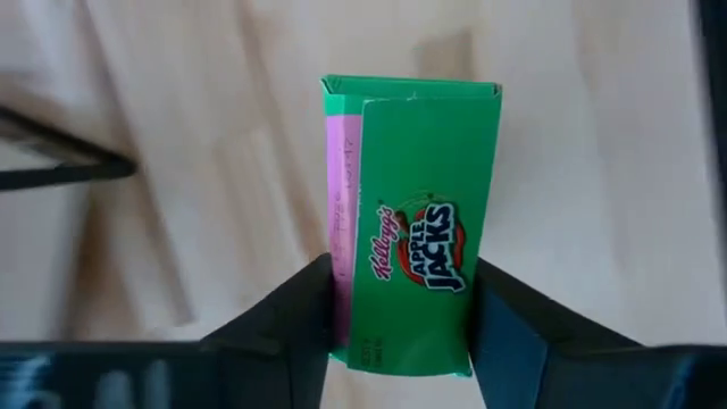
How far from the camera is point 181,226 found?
0.791ft

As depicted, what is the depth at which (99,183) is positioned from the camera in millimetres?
244

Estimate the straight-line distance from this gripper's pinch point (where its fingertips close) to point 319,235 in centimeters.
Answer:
12.4

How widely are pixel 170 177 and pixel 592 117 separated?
0.821 ft

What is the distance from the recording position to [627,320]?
8.22 inches

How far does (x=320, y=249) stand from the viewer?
230 mm

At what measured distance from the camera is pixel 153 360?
0.035 m

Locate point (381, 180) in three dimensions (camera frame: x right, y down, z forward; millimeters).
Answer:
(3, -6, 81)

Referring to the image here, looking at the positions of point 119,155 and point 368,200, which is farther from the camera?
point 119,155

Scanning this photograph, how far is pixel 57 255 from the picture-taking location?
207mm

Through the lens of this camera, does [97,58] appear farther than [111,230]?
No

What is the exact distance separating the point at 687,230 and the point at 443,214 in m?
0.192

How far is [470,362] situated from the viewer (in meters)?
0.092

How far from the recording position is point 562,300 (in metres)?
0.212

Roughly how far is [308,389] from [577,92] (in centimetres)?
19.5

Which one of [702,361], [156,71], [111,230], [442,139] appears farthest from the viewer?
[111,230]

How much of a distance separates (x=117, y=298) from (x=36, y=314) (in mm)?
48

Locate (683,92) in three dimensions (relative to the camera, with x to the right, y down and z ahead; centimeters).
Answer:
(16.0, -5.8, 18.4)

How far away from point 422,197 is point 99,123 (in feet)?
0.812

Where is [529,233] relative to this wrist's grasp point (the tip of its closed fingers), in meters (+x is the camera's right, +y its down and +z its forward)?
(0.083, -0.005, 0.099)

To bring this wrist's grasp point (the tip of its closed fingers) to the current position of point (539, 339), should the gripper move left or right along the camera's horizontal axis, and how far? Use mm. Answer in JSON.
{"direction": "right", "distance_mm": 20}

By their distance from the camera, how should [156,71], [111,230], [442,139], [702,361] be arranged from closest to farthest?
1. [702,361]
2. [442,139]
3. [156,71]
4. [111,230]

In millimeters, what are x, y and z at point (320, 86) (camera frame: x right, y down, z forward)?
(-26, -70, 211)

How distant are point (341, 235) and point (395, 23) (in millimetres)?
157

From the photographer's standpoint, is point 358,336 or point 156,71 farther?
point 156,71

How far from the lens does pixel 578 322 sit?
0.220ft

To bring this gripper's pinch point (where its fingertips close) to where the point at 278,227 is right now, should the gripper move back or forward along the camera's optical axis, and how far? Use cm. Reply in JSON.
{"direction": "forward", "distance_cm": 12.1}
